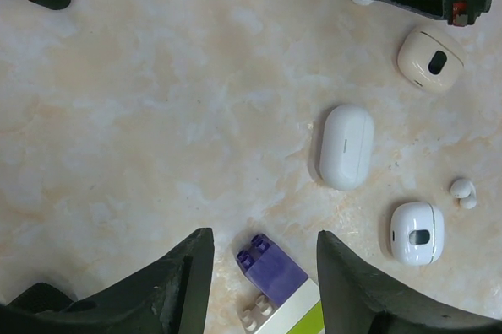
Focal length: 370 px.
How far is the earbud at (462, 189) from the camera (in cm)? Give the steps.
Actual size ≈ 2.9 cm
Opposite edges: (455, 181), (476, 204)
Apparent size = √((476 − 455)² + (204 − 181)²) = 31 px
Depth = focal length × actual size ÷ apparent size = 370 × 2.9 ÷ 31 = 34.6 cm
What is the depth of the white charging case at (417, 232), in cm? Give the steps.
Actual size ≈ 5.2 cm
Opposite edges: (417, 202), (417, 265)
Apparent size = 265 − 202 = 63 px
Depth = focal length × actual size ÷ apparent size = 370 × 5.2 ÷ 63 = 30.5 cm
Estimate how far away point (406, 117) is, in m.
0.311
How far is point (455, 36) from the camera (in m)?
0.314
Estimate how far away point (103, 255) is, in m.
0.267
